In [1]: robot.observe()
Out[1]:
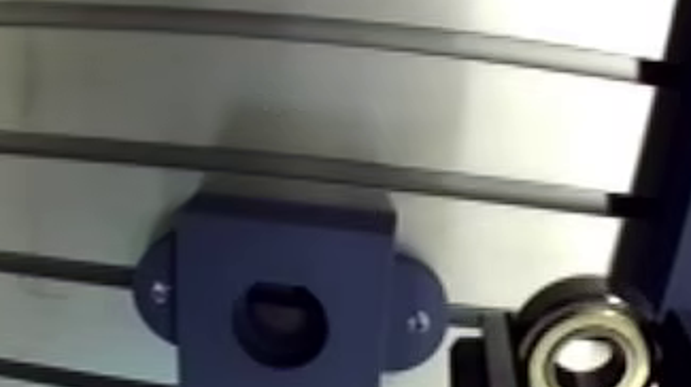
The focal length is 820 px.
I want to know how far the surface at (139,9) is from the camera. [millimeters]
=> The surface at (139,9) has a depth from the camera of 288mm.
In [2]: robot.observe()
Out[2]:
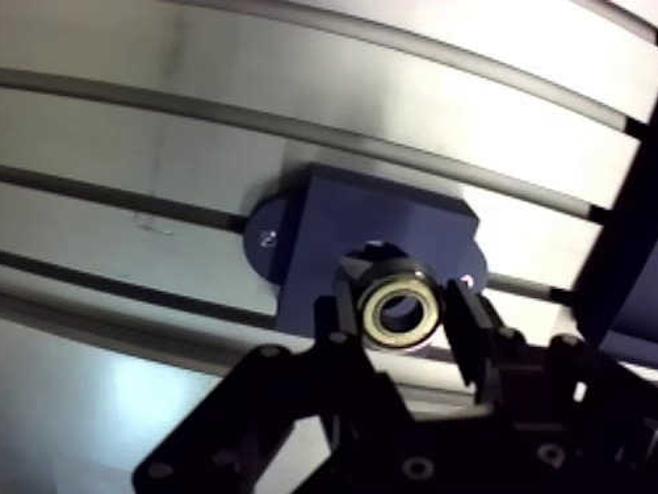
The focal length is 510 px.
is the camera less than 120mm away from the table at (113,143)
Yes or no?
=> No
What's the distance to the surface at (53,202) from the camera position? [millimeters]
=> The distance from the camera to the surface at (53,202) is 225mm.
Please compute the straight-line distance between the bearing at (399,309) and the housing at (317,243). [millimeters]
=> Taking depth into account, the bearing at (399,309) and the housing at (317,243) are 50mm apart.
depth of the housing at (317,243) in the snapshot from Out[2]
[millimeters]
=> Looking through the camera, the housing at (317,243) in the snapshot from Out[2] is about 212mm away.
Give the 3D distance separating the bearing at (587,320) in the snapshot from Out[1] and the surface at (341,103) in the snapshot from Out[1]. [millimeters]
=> The real-world distance between the bearing at (587,320) in the snapshot from Out[1] and the surface at (341,103) in the snapshot from Out[1] is approximately 143mm.
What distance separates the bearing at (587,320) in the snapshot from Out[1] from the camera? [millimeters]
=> The bearing at (587,320) in the snapshot from Out[1] sits 164mm from the camera.
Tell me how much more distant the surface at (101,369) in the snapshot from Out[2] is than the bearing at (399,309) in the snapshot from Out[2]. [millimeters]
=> Compared with the bearing at (399,309) in the snapshot from Out[2], the surface at (101,369) in the snapshot from Out[2] is farther from the lens by 71mm.
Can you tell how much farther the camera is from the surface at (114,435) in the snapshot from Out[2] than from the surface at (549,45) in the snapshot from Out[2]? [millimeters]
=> Compared with the surface at (549,45) in the snapshot from Out[2], the surface at (114,435) in the snapshot from Out[2] is farther from the lens by 72mm.
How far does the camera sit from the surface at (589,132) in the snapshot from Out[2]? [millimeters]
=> The surface at (589,132) in the snapshot from Out[2] sits 218mm from the camera.
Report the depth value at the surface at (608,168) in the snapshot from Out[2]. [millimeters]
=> Along the camera's viewing axis, the surface at (608,168) in the snapshot from Out[2] is 226mm out.
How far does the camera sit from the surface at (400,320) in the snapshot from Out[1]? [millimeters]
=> The surface at (400,320) in the snapshot from Out[1] sits 291mm from the camera.
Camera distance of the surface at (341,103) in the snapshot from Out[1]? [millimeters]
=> The surface at (341,103) in the snapshot from Out[1] sits 284mm from the camera.
